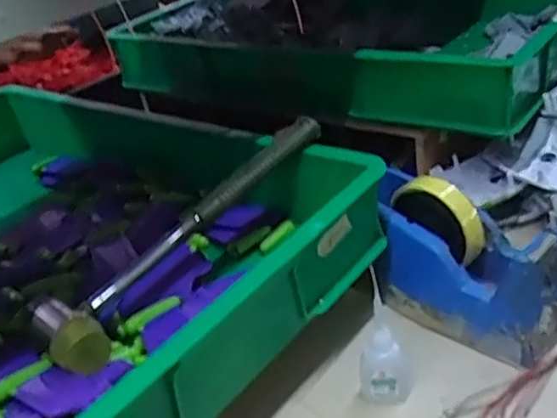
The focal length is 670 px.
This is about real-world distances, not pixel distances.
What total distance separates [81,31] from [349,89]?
645 mm

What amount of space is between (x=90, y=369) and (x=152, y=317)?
0.069m

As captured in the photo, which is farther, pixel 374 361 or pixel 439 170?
pixel 439 170

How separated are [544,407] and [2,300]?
0.402m

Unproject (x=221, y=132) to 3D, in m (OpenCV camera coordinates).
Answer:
(-0.051, -0.069, 0.606)

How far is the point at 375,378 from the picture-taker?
0.484 meters

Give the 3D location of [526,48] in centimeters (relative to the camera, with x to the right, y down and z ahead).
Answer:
(24.3, -15.7, 64.6)

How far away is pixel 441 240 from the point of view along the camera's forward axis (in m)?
0.516

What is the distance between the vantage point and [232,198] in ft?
1.687

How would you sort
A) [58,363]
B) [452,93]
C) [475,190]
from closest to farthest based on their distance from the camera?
[58,363], [452,93], [475,190]

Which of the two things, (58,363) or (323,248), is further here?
(323,248)

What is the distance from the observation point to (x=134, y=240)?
590mm

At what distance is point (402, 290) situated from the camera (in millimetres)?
559

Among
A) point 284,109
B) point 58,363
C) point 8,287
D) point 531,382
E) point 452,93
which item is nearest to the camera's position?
point 58,363

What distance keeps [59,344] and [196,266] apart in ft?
0.416

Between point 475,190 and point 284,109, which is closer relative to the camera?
point 475,190

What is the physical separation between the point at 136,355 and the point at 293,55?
1.201 feet

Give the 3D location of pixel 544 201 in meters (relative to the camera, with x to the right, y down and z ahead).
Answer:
(0.245, -0.007, 0.608)

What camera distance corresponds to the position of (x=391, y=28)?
876 millimetres

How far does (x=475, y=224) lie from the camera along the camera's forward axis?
1.692 ft

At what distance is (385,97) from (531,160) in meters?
0.153

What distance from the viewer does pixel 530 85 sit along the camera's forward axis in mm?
690

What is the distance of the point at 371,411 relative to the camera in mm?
485
